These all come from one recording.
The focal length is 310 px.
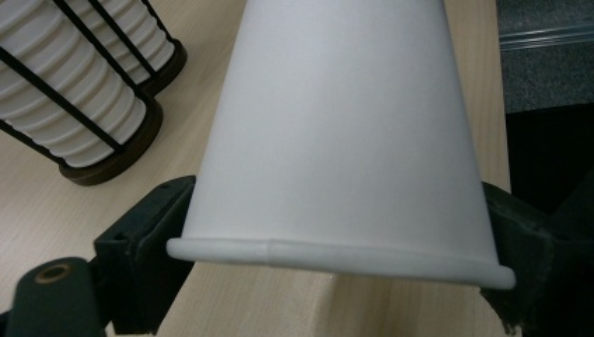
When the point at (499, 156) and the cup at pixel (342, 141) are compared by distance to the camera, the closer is the cup at pixel (342, 141).
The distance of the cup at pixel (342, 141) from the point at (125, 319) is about 2.3 in.
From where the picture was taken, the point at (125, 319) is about 2.6 in away.
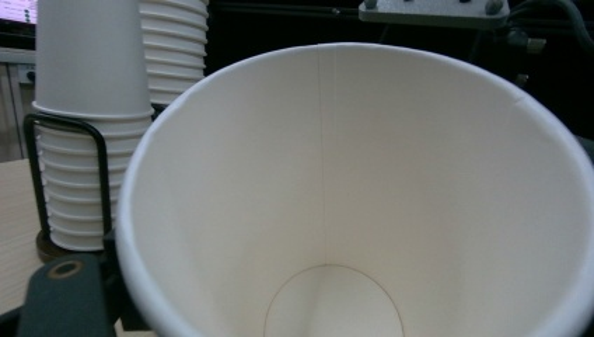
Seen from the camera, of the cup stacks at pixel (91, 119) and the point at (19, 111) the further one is the point at (19, 111).
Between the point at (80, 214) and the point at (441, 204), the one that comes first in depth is the point at (441, 204).
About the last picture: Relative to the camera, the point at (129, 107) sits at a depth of 9.8 in.
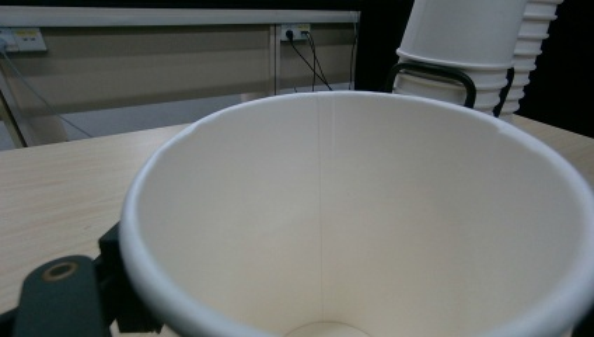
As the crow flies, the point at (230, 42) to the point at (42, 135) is 37.8 in.
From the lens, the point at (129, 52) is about 53.2 in away.
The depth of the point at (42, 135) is 53.7 in.
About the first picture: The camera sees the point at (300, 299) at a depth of 5.9 in.
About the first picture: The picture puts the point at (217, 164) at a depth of 2.5 in.
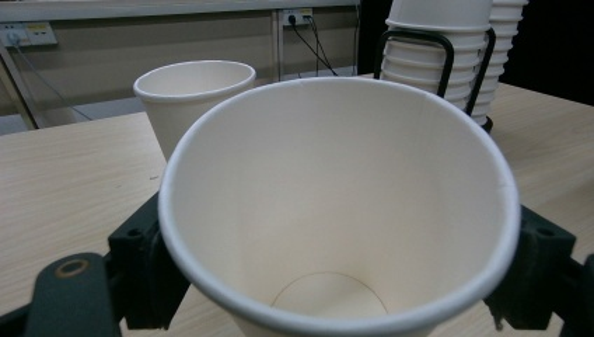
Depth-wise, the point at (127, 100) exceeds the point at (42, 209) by 48.2 in.
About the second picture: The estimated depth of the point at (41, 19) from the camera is 8.6 in.
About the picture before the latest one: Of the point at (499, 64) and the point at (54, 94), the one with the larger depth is the point at (54, 94).
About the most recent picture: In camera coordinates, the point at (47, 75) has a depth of 51.0 in.
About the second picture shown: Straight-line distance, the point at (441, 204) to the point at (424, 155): 0.7 in.
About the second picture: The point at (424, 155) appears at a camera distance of 4.0 in.
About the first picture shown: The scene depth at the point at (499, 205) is 2.6 in.
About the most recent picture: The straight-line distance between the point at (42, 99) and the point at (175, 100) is 61.9 in.
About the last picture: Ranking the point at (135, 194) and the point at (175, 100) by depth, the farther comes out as the point at (135, 194).
